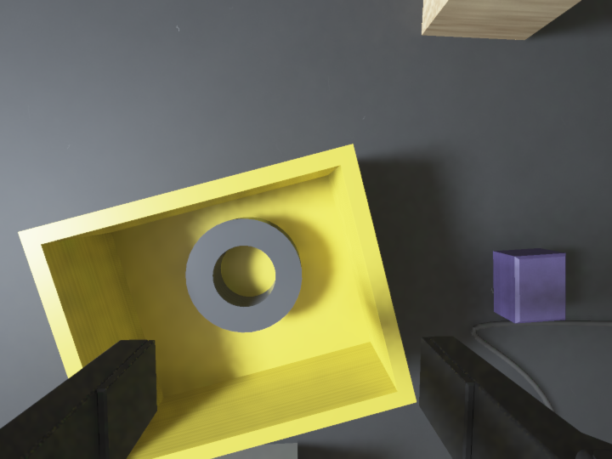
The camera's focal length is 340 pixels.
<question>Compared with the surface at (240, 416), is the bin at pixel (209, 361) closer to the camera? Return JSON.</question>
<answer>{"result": false}</answer>
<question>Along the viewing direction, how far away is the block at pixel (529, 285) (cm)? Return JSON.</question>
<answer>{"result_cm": 17.7}</answer>
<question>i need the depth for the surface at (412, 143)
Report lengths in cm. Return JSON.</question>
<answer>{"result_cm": 19.1}</answer>
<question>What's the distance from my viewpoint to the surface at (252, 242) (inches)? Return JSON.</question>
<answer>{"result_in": 6.7}</answer>
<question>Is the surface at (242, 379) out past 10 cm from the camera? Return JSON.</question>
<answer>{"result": true}</answer>
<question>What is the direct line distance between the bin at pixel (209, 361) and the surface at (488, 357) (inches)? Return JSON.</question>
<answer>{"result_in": 6.6}</answer>
